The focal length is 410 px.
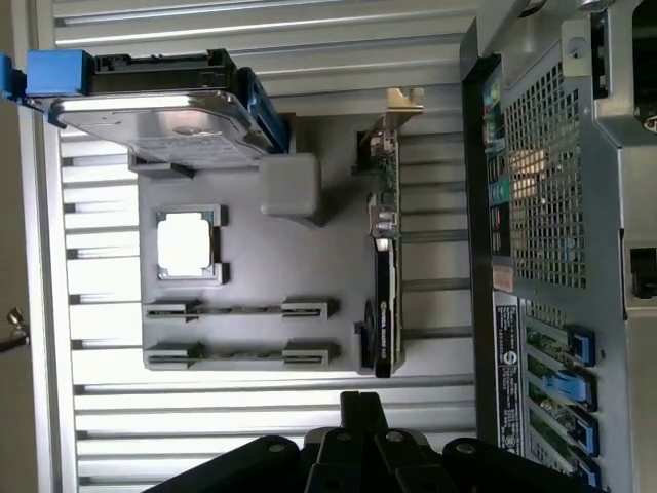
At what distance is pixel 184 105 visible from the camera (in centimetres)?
18.9

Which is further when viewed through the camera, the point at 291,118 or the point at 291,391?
the point at 291,391

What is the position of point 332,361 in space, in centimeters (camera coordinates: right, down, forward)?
(0.4, 8.9, 32.8)

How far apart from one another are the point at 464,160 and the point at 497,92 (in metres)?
0.059

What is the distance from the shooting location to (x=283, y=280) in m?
0.330

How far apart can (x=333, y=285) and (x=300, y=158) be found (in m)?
0.156

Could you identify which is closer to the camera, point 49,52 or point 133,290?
point 49,52

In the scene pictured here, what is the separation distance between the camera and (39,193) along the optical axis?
351 mm

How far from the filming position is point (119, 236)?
1.139ft

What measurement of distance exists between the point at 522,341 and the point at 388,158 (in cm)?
17.5

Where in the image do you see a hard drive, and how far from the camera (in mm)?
(163, 112), 195 mm

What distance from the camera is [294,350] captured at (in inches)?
12.21

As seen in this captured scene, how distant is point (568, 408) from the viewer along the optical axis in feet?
0.656

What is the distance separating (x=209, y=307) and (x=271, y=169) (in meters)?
0.181

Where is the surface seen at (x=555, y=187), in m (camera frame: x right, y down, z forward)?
(0.118, -0.033, 0.208)

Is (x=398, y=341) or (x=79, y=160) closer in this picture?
(x=398, y=341)

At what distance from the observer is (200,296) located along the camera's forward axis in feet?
1.099

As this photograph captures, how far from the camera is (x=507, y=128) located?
0.266 m
